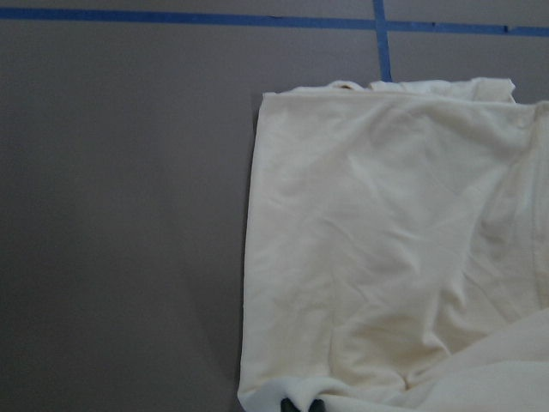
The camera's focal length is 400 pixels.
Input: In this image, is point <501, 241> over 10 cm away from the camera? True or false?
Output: true
